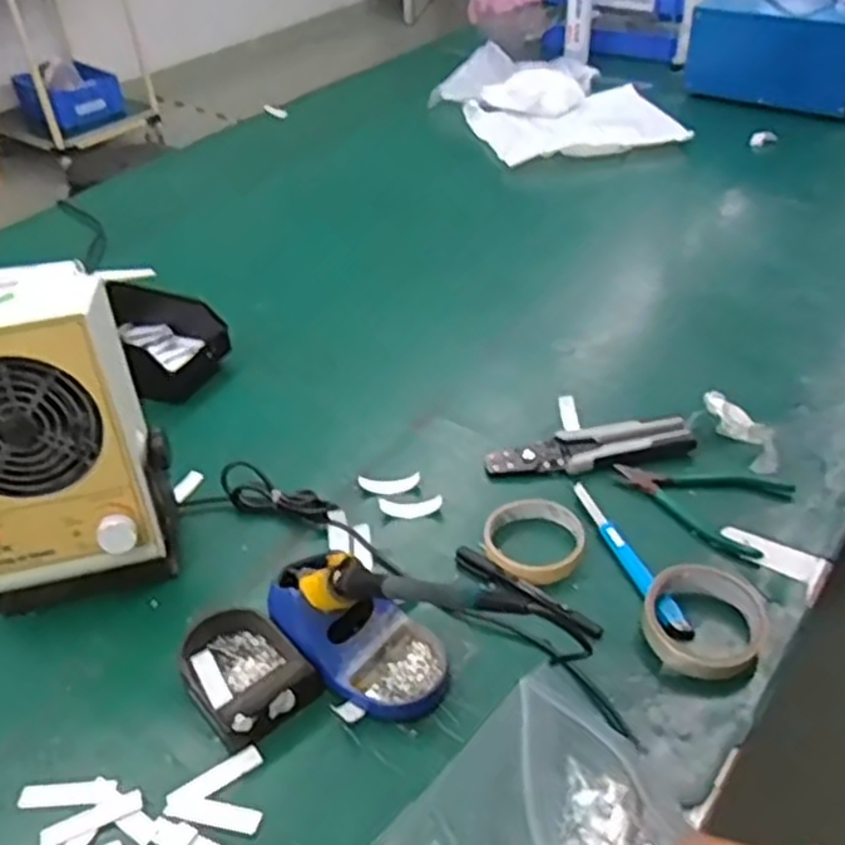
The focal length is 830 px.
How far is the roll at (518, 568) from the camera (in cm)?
71.1
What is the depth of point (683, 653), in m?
0.614
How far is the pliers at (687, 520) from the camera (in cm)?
74.9
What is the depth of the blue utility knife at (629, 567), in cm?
69.6
